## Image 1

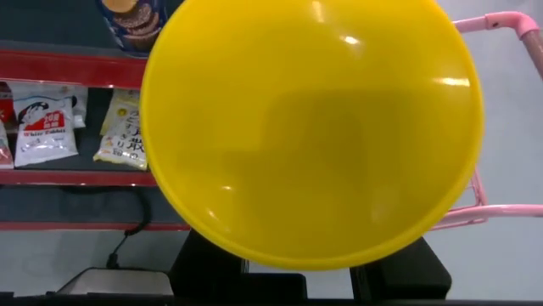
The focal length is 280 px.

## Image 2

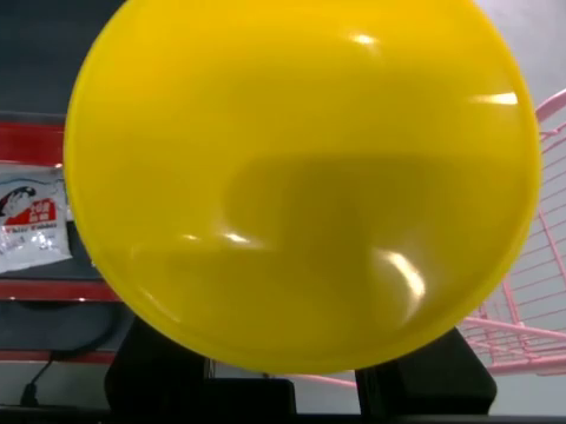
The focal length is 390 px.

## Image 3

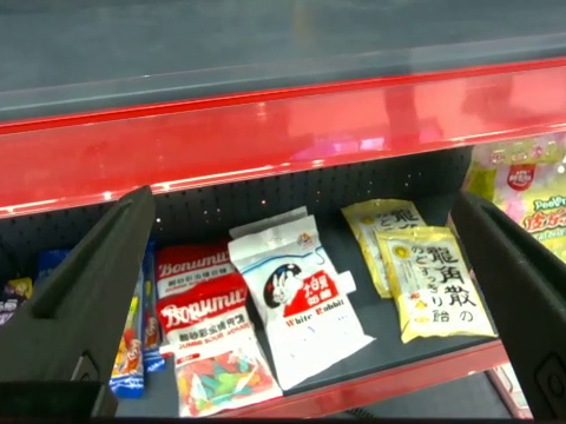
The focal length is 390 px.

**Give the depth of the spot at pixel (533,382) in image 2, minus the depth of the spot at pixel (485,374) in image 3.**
36.2 cm

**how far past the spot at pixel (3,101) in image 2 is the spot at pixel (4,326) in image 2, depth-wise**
65.1 cm

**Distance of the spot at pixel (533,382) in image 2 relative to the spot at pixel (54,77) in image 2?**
149.1 cm

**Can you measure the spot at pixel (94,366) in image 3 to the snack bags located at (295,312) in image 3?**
45.6 cm

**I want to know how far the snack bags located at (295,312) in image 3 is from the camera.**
52.7 cm

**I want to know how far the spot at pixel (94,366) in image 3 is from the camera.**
8.7 cm

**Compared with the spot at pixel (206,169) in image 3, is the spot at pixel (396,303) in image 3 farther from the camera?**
yep

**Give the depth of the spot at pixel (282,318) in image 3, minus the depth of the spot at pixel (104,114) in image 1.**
-22.8 cm

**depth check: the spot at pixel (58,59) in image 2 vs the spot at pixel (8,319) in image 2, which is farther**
the spot at pixel (8,319) in image 2

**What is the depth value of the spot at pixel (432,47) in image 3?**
20.1 cm

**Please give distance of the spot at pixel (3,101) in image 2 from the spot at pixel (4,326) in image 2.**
91.5 cm

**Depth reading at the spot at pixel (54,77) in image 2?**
33.8 cm

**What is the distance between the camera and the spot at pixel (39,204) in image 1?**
104.1 cm

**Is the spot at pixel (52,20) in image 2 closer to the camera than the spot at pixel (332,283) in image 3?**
yep

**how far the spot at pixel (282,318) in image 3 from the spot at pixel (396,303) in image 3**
17.3 cm

